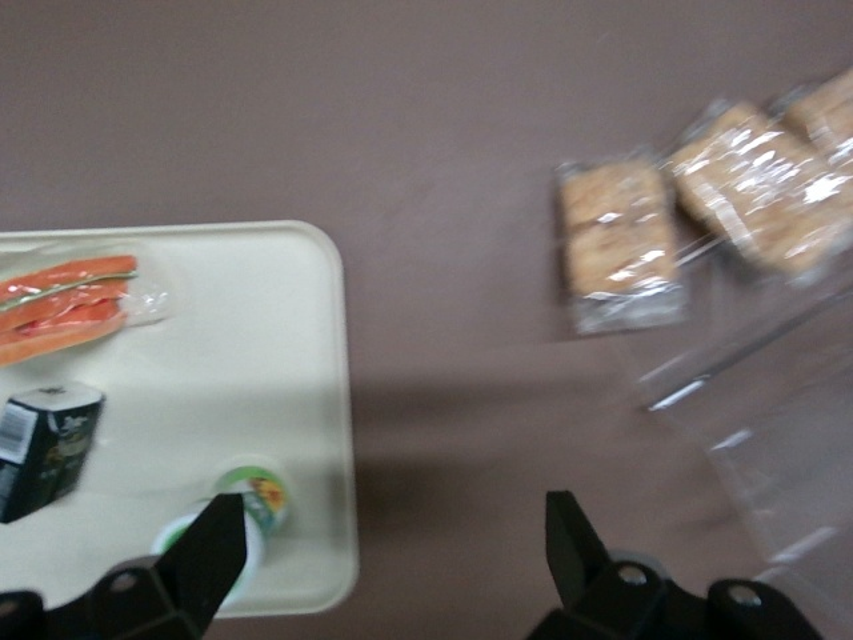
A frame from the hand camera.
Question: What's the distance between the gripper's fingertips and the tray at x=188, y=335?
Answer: Close to 253 mm.

